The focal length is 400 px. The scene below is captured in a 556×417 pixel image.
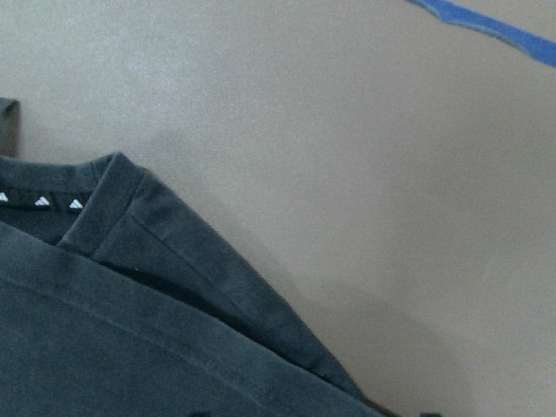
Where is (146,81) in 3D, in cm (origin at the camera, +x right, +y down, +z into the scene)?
(-6.5, -6.1, 19.6)

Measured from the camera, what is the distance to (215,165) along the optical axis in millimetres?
189

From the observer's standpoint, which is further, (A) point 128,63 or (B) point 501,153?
(A) point 128,63

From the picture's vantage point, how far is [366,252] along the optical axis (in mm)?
177

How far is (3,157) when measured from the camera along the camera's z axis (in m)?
0.194

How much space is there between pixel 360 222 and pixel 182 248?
81 millimetres

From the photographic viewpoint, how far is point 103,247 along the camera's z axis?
0.611 feet

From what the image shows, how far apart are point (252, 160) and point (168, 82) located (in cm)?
5.7

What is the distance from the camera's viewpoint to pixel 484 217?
0.172 m

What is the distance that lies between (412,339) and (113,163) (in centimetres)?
15.2

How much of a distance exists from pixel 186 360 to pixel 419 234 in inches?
4.60

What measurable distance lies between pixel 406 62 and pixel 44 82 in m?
0.177

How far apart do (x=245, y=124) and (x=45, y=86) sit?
0.346 feet

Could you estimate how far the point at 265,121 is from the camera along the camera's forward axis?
0.614 feet

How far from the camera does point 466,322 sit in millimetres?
169

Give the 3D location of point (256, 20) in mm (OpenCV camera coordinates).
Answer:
(-11, -89, 190)

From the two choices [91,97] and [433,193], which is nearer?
[433,193]

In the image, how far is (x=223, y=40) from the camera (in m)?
0.192

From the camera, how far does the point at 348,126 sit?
182 millimetres

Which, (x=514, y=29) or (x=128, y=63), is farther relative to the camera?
(x=128, y=63)

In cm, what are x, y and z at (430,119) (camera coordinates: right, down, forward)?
(6.7, -3.9, 17.8)
